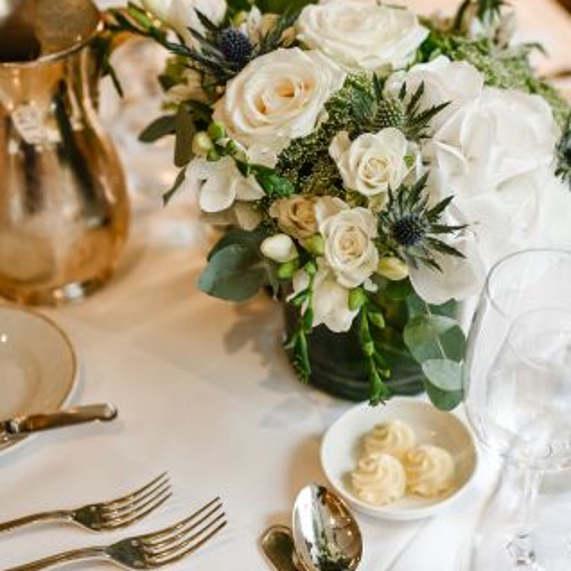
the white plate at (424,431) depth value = 102 centimetres.
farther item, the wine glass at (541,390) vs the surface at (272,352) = The surface at (272,352).
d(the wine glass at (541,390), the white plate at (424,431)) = 16 centimetres.
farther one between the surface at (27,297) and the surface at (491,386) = The surface at (27,297).
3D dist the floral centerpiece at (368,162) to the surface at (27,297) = 31 centimetres.
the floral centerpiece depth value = 93 centimetres.
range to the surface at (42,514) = 98 centimetres.
